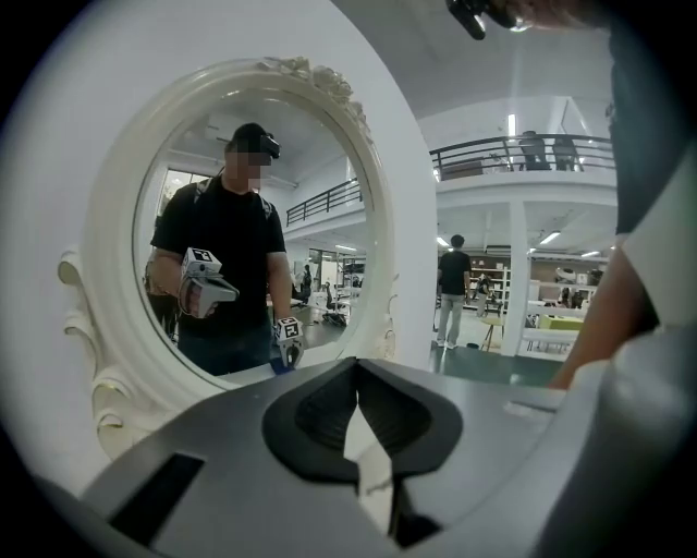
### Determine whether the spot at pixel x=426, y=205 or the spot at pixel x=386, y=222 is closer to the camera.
spot at pixel x=386, y=222

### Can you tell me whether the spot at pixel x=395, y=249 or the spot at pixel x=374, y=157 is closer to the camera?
spot at pixel x=374, y=157

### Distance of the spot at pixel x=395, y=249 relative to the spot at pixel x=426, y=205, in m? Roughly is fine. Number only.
0.54

